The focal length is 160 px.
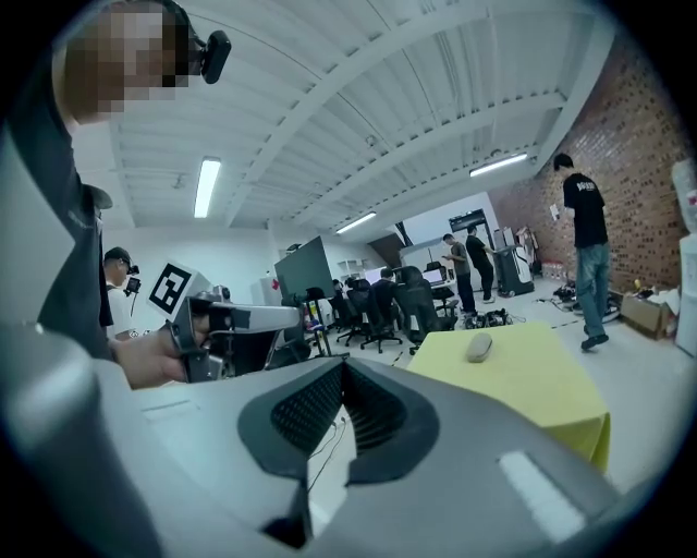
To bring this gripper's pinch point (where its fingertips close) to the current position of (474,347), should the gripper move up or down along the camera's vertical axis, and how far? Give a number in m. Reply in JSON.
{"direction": "down", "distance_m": 0.203}

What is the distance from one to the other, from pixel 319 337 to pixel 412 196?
384.8 centimetres

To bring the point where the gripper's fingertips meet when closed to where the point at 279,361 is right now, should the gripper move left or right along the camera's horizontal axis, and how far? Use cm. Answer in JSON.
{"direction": "left", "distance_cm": 73.6}

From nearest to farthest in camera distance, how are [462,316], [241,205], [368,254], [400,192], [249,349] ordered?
[249,349] → [241,205] → [462,316] → [400,192] → [368,254]

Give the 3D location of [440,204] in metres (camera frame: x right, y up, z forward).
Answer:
(2.304, 1.793, 3.543)

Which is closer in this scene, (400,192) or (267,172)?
(267,172)

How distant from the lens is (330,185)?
9.170 feet

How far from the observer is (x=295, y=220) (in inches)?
144.54

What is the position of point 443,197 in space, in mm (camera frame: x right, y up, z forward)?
(2287, 1874, 3340)

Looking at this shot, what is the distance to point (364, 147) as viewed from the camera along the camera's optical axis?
1968mm

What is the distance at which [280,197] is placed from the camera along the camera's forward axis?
2745mm

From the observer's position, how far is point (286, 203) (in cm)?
300.6

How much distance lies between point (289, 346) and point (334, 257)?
10.506 feet

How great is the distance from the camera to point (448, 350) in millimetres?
606

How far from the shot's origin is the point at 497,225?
5.493 meters

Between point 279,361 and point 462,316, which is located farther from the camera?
point 462,316

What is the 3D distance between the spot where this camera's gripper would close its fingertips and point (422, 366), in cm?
61.5

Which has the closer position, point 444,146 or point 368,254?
point 444,146

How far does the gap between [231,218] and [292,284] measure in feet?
5.743

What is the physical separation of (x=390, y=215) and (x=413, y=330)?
341.4 centimetres

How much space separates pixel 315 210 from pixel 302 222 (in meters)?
0.511

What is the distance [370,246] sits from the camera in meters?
5.851

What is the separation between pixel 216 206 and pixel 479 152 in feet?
16.225

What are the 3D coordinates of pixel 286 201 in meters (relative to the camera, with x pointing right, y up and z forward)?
(-1.183, 1.479, 2.926)

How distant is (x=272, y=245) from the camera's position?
3314mm

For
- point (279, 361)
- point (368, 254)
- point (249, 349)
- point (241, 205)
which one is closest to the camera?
point (249, 349)

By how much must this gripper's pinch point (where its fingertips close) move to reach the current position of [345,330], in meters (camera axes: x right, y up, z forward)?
(-0.033, -1.199, 3.563)
